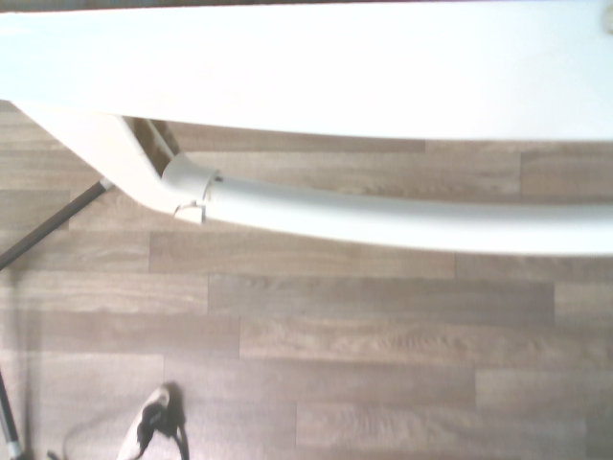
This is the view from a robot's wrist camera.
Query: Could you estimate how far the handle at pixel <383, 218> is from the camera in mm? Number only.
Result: 254
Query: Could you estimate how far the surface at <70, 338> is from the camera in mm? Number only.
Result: 955
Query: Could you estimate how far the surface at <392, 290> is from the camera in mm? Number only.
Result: 916
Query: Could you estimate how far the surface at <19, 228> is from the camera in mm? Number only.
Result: 967
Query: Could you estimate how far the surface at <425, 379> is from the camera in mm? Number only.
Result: 908
